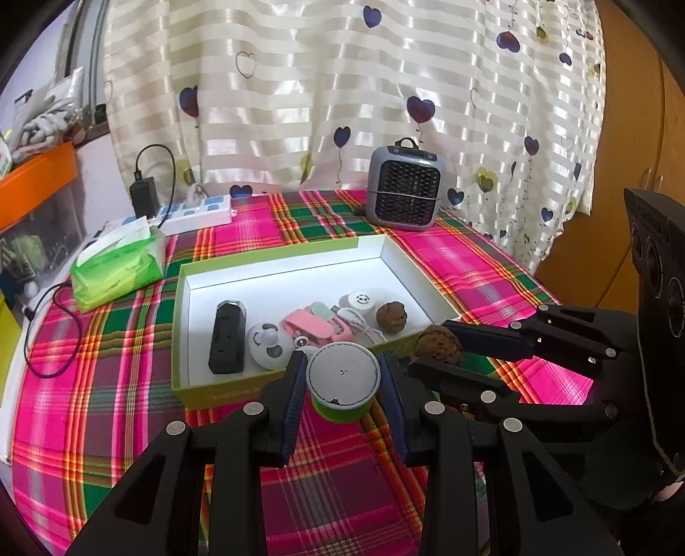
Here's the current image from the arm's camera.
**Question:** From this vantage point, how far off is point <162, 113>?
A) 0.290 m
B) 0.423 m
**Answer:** A

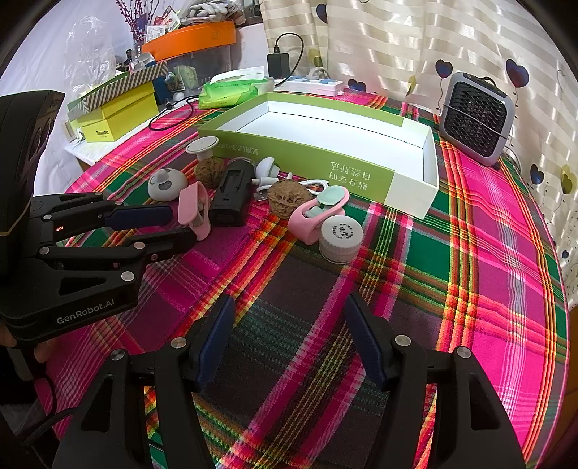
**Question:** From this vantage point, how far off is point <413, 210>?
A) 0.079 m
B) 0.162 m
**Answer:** B

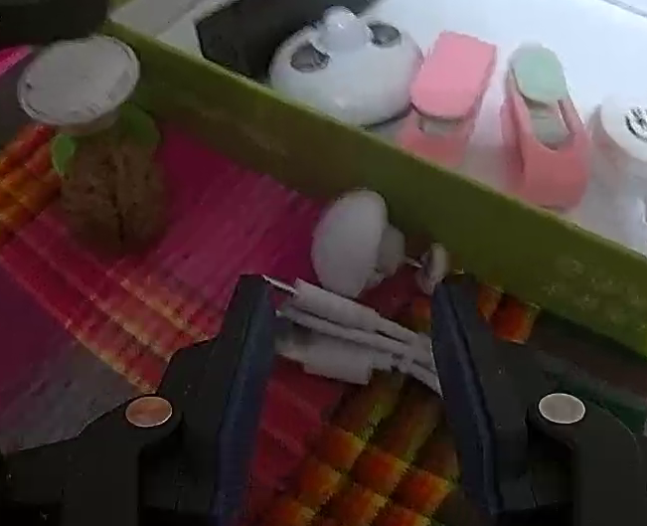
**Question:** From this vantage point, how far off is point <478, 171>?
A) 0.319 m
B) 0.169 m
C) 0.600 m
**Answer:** B

